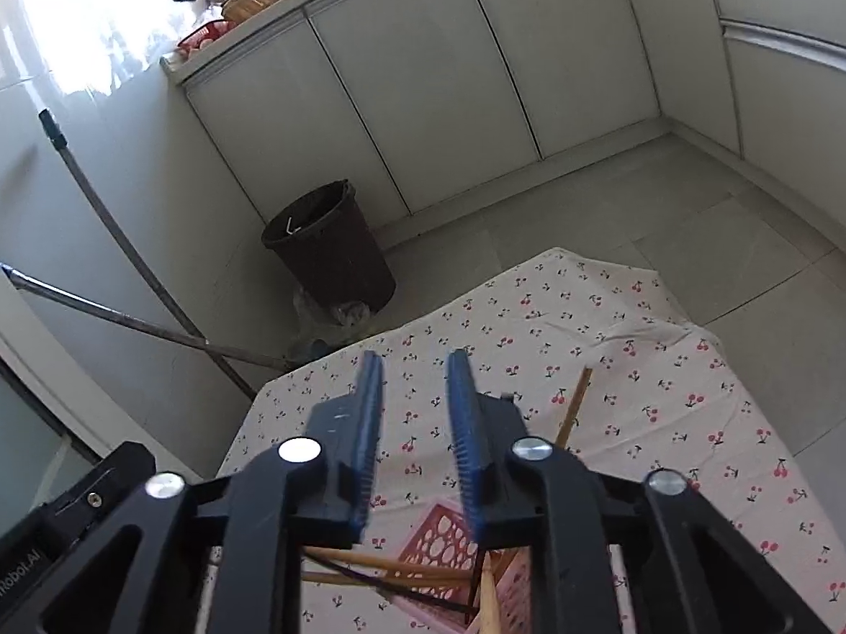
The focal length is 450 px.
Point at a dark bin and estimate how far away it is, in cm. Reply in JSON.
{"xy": [323, 240], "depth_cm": 97.2}
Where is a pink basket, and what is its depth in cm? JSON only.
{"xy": [440, 539], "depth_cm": 24.2}
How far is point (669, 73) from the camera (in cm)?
94.3
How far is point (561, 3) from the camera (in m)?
0.95
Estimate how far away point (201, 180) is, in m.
1.01
